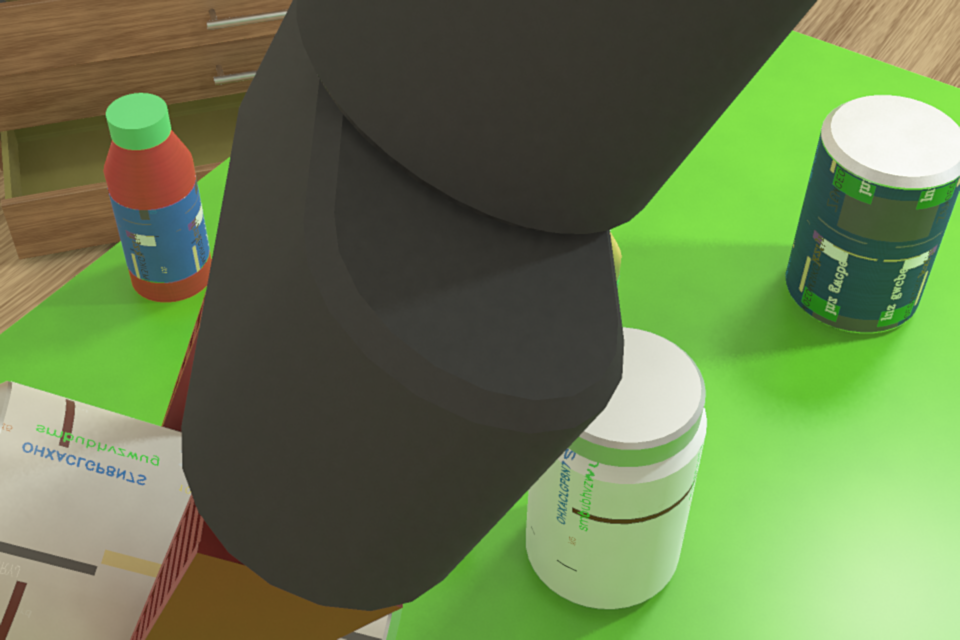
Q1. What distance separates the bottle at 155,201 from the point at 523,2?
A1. It comes to 520 millimetres.

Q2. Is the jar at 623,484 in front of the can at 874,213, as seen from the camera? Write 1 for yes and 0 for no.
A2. 1

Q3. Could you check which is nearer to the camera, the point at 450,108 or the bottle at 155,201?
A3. Closer: the point at 450,108

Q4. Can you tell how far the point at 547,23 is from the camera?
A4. That's 177 millimetres.

